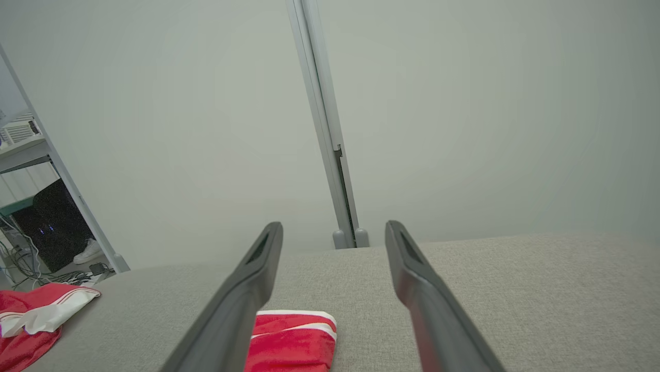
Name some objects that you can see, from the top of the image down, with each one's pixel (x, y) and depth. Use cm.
- white shoe: [93, 250], 171.4 cm
- black power adapter: [97, 268], 138.5 cm
- red and white garment: [282, 340], 24.2 cm

